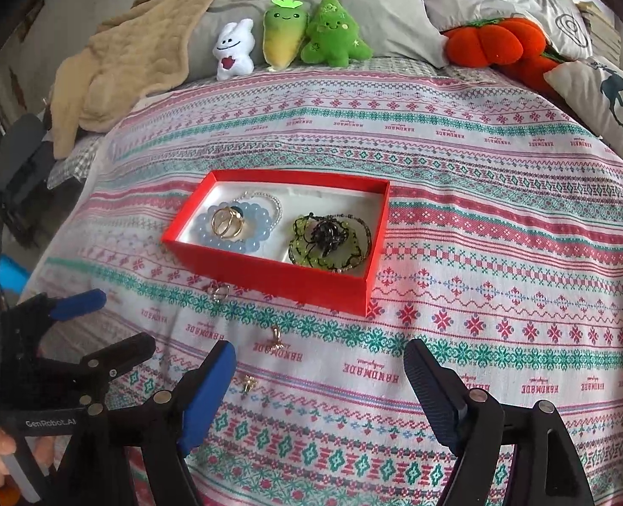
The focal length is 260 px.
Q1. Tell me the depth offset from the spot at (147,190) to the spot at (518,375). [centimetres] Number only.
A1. -20.3

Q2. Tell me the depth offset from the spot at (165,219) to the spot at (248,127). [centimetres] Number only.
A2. 8.2

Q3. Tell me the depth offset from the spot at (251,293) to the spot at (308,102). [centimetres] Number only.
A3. 13.8

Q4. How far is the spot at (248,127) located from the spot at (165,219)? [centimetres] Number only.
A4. 19.8

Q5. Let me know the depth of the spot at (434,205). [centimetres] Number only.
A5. 23.1

